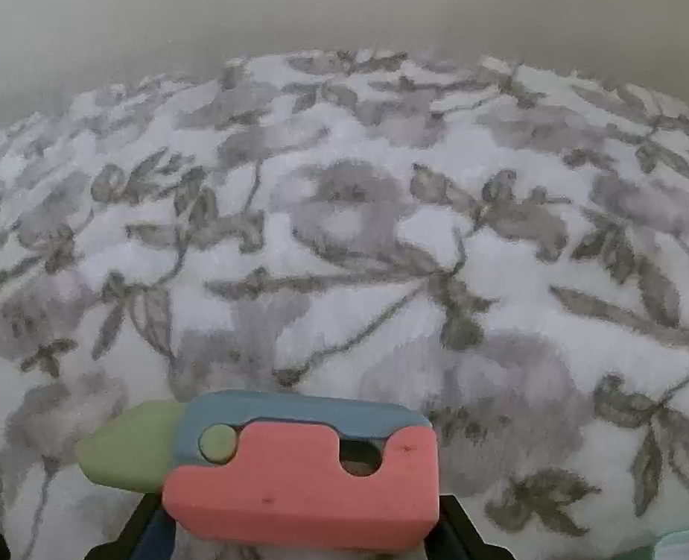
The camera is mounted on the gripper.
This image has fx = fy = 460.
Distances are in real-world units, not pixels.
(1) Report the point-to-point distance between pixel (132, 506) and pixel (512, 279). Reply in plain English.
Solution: It's about 162 millimetres.
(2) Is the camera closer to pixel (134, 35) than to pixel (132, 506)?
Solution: no
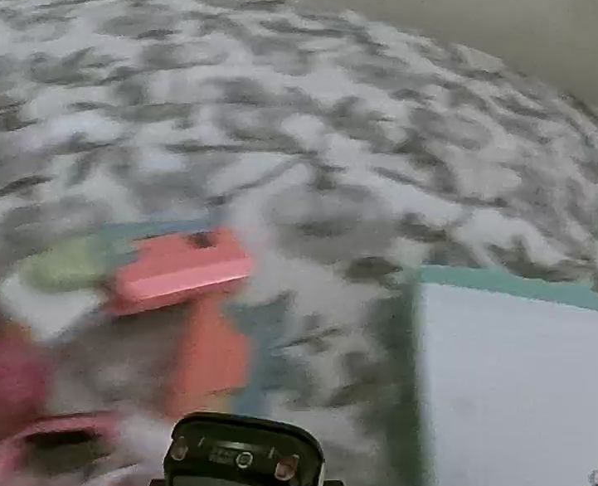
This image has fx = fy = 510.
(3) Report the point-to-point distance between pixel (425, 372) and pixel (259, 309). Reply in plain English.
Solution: It's about 88 millimetres.
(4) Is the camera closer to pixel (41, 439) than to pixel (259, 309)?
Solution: yes
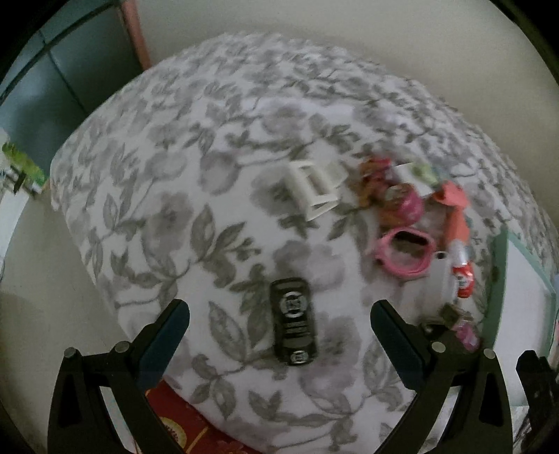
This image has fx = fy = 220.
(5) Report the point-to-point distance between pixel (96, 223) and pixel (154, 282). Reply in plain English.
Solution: It's about 152 millimetres.
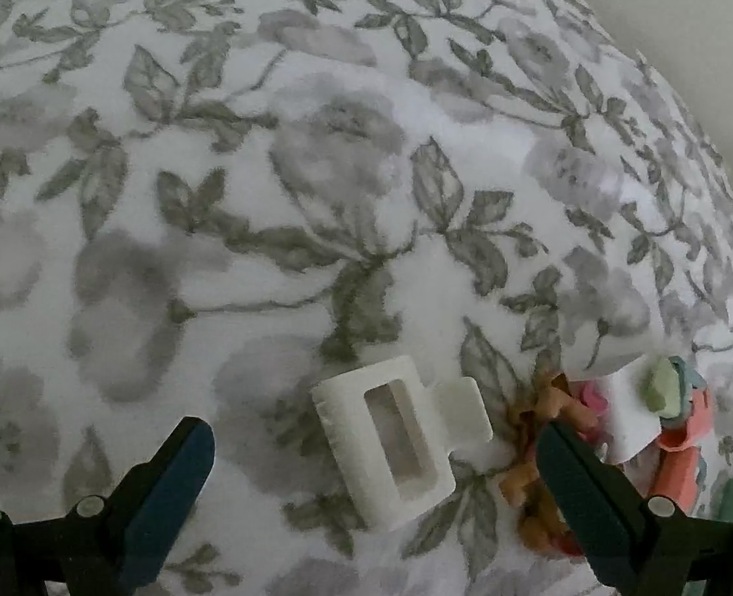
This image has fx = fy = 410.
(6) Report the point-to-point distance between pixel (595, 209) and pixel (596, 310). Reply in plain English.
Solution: It's about 61 millimetres.
